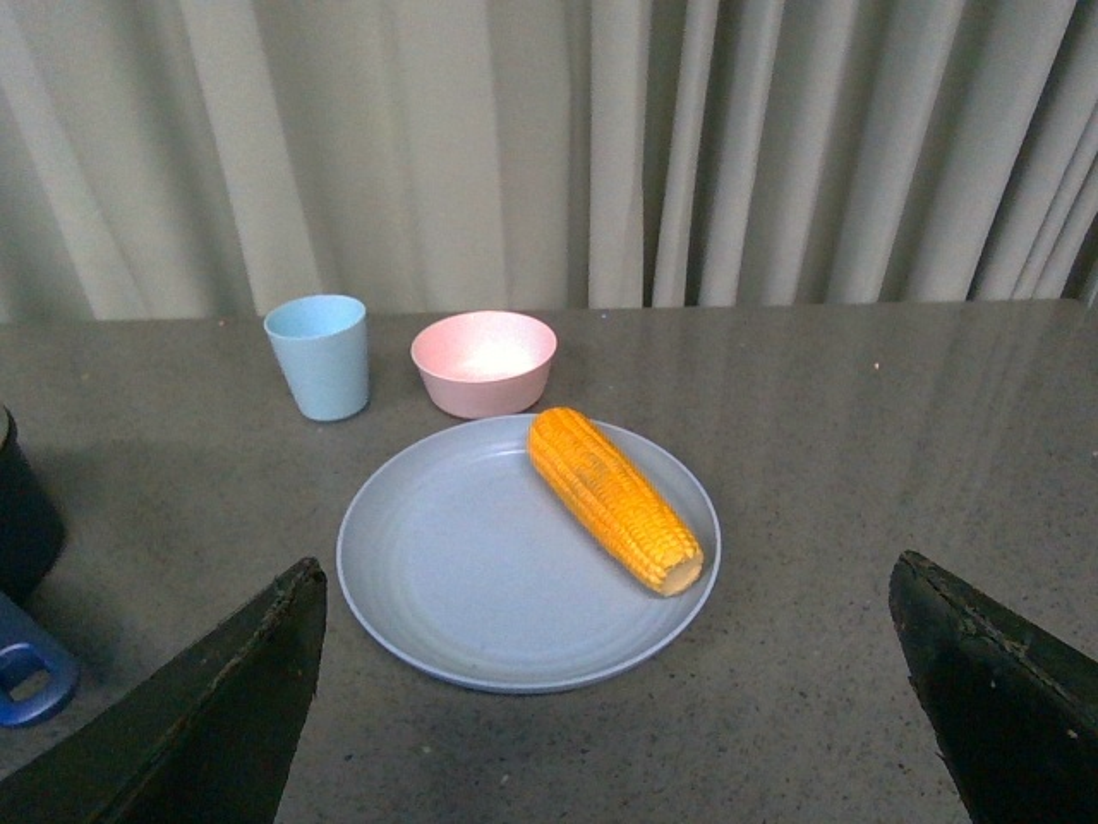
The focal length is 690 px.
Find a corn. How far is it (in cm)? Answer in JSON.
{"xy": [615, 498], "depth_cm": 40.5}
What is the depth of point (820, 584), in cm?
40.9
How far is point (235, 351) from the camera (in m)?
0.679
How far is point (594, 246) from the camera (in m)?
0.699
